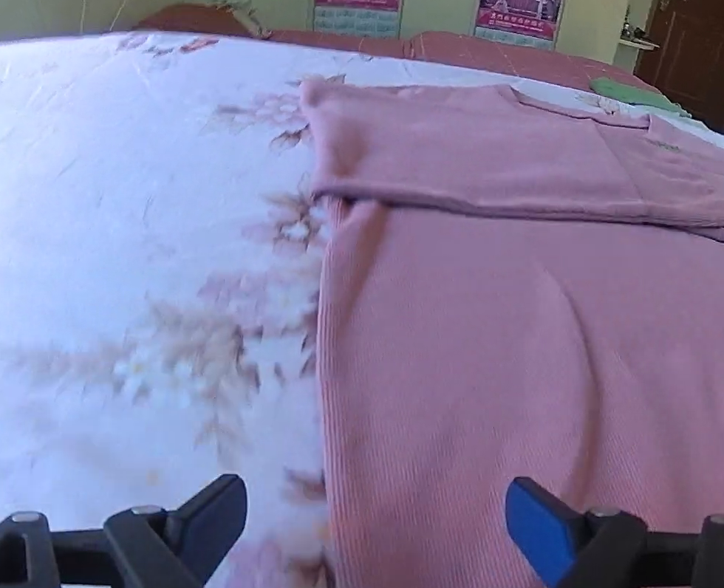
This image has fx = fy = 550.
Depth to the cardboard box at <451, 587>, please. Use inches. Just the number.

Not in frame

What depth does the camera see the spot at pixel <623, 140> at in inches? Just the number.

17.2

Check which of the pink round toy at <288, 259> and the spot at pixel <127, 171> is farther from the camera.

Not in frame

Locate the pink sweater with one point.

<617, 327>

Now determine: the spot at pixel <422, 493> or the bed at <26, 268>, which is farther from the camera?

bed at <26, 268>

